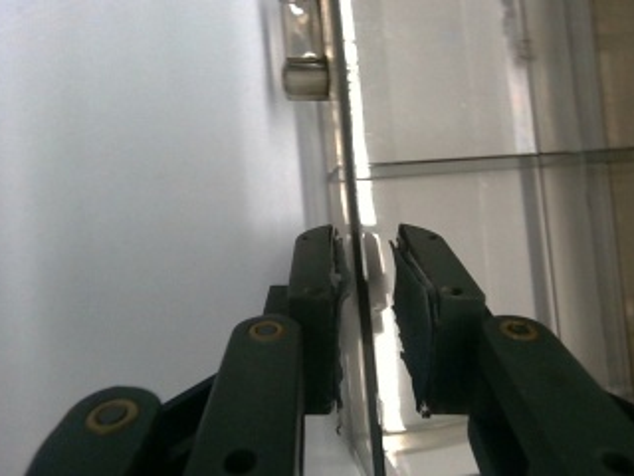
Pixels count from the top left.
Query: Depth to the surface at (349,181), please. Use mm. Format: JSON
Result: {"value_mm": 112}
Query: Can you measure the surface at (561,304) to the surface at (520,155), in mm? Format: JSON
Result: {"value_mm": 48}
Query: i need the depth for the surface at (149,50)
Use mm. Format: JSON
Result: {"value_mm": 117}
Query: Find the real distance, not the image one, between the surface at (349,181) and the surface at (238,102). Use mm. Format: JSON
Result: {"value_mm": 39}
